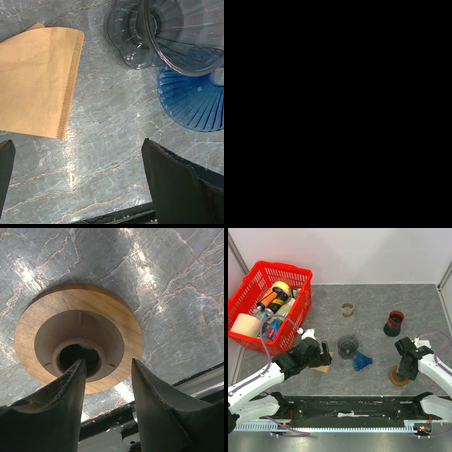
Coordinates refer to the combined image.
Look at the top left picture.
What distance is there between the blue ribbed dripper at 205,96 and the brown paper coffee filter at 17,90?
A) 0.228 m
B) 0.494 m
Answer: A
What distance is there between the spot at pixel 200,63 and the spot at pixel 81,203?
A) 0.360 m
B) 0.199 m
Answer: B
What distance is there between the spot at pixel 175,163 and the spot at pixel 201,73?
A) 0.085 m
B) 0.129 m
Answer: B
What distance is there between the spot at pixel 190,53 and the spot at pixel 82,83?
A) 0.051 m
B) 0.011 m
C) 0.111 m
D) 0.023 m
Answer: C
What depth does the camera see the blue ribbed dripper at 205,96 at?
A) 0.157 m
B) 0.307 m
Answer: B
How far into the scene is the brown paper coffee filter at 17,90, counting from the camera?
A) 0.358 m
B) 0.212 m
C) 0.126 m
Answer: B
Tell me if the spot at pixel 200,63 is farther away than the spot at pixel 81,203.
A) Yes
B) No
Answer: B
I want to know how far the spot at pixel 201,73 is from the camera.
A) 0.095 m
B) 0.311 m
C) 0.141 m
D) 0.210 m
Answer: D
